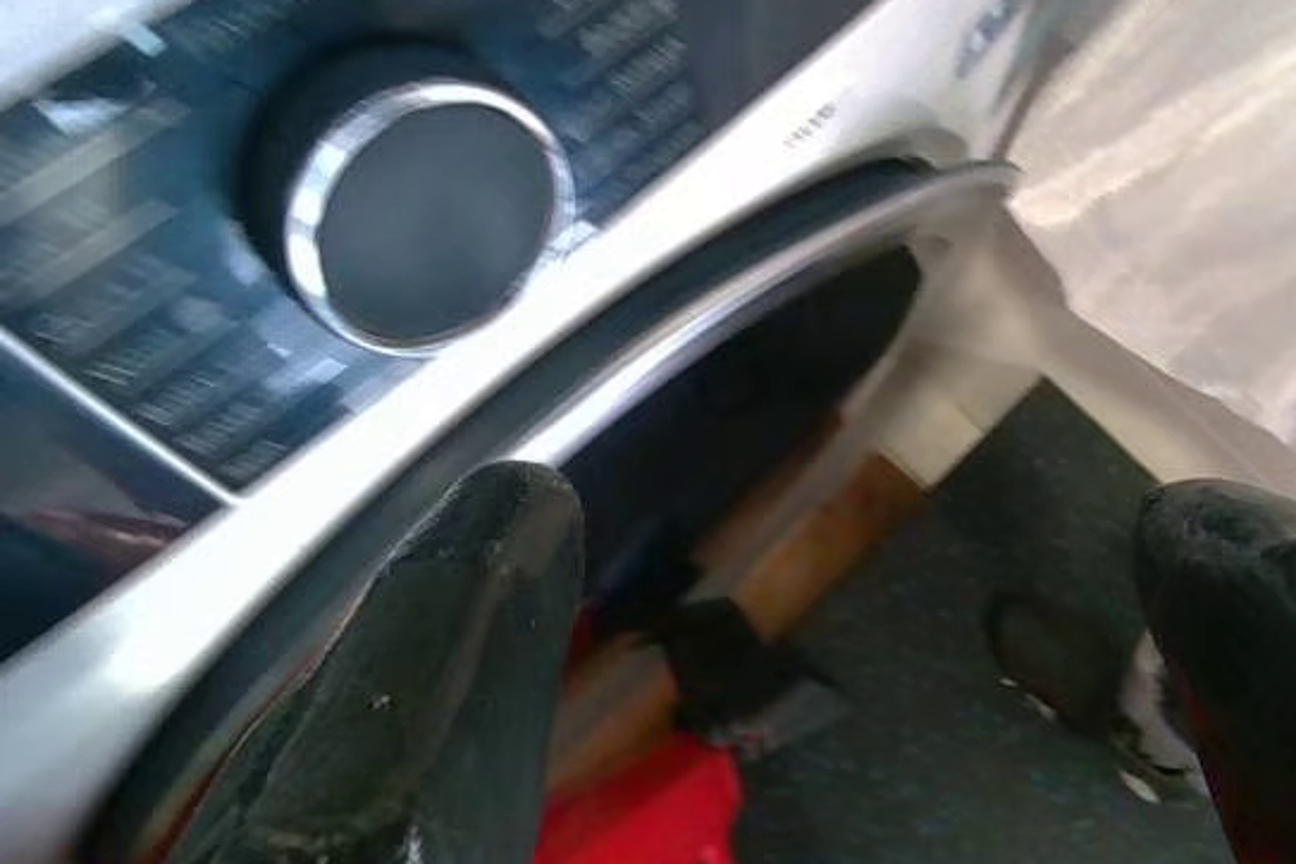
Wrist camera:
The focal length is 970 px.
### i need the depth for the dial
Options: 3.3 inches | 6.3 inches
6.3 inches

### Can you estimate how wide the dial actually is?
Options: 0.9 inches | 3.7 inches | 0.5 inches | 1.9 inches
1.9 inches

